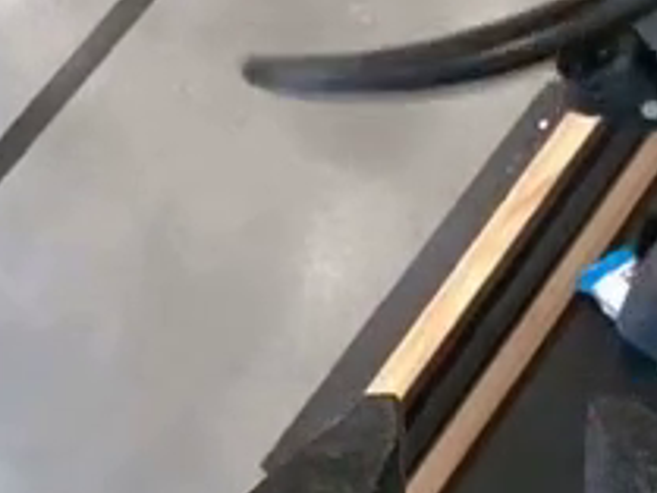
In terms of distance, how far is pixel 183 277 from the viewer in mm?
1660

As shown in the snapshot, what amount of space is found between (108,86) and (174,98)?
0.505 ft

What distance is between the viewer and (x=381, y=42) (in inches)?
68.46

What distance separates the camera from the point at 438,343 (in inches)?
18.76

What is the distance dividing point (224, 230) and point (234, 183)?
0.088 meters

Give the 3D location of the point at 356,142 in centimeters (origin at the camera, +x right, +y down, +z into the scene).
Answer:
(4.9, -16.8, 166.1)

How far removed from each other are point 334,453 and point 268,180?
161.1cm

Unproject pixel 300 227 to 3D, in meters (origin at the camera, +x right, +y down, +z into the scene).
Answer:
(-0.041, -0.030, 1.624)

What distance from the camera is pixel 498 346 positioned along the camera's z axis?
18.96 inches

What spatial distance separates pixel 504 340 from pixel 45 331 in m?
1.345

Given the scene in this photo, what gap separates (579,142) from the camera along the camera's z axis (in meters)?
0.503

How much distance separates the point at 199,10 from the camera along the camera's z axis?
6.322 feet

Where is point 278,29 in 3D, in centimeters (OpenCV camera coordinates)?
(-8.5, -38.5, 183.5)

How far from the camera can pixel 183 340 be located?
1.605 metres

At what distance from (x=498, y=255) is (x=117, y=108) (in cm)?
149.4

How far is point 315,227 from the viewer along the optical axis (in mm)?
1614

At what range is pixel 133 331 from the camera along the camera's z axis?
1.647 m
